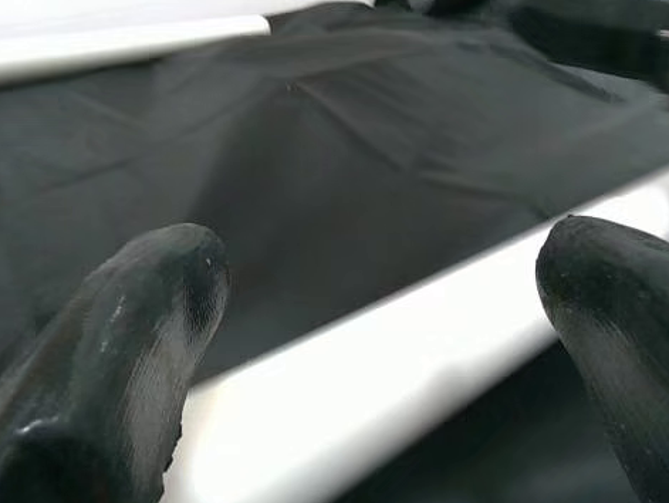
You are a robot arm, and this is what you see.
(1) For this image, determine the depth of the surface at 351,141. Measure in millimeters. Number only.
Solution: 349
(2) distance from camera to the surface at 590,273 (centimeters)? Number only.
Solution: 8.5
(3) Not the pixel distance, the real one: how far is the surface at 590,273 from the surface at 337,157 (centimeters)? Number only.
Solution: 25.6
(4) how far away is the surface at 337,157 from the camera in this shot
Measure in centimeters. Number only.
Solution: 33.1
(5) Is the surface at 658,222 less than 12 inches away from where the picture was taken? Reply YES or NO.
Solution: YES
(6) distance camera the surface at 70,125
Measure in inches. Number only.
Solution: 15.6
